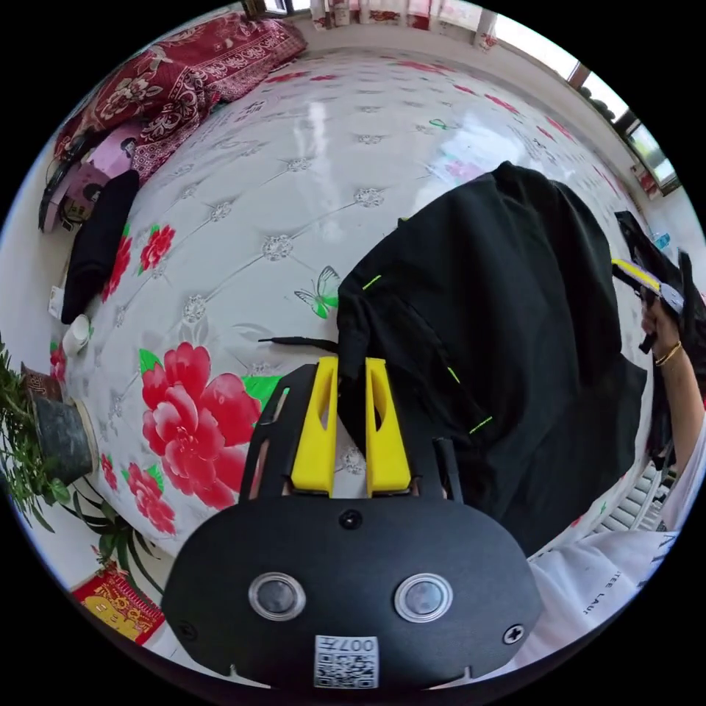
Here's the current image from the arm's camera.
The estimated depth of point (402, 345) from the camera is 16.8 cm.
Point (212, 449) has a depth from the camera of 17.5 cm.
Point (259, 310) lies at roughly 18.2 cm from the camera.
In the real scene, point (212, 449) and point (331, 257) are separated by 23.4 cm, point to point.
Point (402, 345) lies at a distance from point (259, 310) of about 13.6 cm.
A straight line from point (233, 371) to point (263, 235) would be 14.6 cm long.
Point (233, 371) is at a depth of 17.9 cm.
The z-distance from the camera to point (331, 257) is 18.5 cm.
